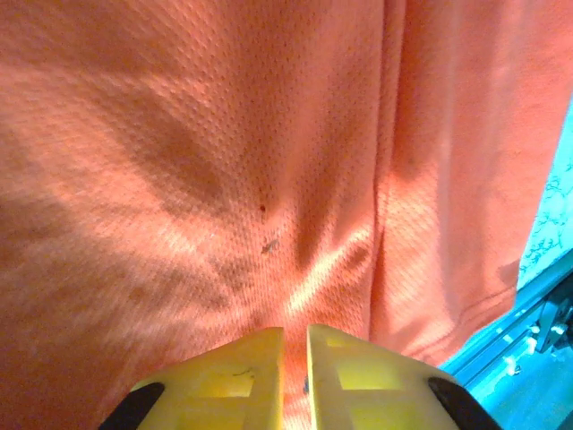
How far is the point at (38, 237) from where the picture was taken? A rough figure will do.
62mm
How far is the point at (275, 125) from where the picture was taken? A rough figure will do.
77mm
How far is the point at (455, 147) from where the picture was taken? A rough figure will do.
114mm
How far is the point at (112, 100) from where the picture was taken? A rough figure will do.
60mm
